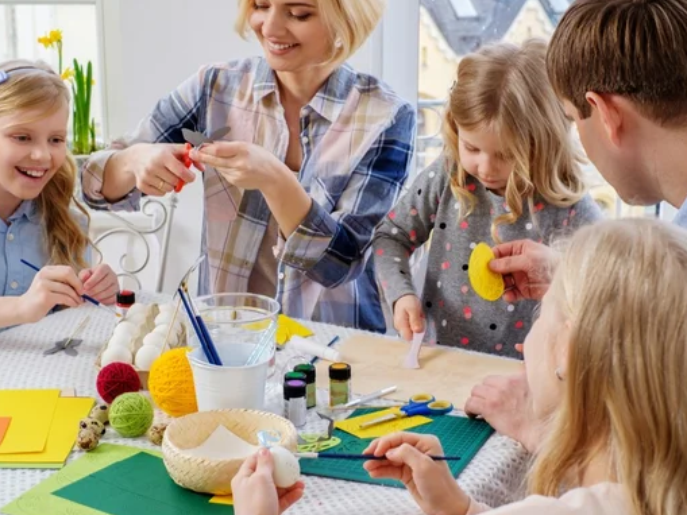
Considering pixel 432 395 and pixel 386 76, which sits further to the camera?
pixel 386 76

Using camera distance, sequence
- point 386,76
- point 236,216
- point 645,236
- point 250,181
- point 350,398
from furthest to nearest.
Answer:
point 386,76 > point 236,216 > point 250,181 > point 350,398 > point 645,236

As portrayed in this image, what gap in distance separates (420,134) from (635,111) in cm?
161

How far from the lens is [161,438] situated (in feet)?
4.11

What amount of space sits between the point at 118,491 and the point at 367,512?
0.30 m

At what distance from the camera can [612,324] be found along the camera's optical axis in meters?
0.93

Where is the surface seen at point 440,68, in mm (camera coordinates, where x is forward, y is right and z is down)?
(2804, 287, -560)

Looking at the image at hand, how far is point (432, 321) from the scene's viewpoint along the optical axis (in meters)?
2.02

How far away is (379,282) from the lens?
194 centimetres

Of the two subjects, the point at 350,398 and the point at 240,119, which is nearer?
the point at 350,398

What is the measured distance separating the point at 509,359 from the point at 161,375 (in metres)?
0.61

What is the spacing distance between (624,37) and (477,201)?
772 mm

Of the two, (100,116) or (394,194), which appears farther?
(100,116)

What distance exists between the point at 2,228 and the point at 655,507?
154cm

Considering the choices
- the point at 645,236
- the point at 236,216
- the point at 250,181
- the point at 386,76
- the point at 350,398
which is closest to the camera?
the point at 645,236

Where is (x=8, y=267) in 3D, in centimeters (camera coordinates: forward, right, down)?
(200, -71, 2)

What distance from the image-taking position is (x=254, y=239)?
208 cm

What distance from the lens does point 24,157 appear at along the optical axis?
1976mm

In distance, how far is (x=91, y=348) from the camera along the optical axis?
1.62m

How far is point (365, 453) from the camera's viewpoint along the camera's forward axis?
3.75 ft

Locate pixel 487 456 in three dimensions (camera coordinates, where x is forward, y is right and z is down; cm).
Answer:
(126, 19, 26)

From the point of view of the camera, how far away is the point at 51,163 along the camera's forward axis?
6.65 feet

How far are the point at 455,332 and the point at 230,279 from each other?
51 centimetres
